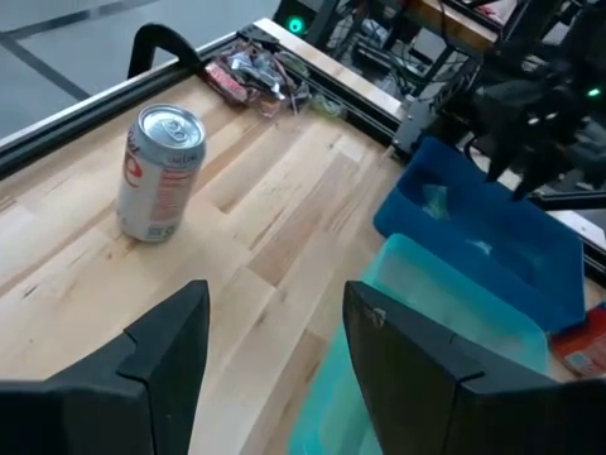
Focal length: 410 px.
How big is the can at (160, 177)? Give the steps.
Real size: about 12.8 cm
Edges: (151, 240), (172, 104)
Size in the image = sqrt((172 - 151)^2 + (240 - 104)^2) = 138 px
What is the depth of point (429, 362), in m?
0.07
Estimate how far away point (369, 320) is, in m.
0.09
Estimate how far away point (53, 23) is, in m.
2.13
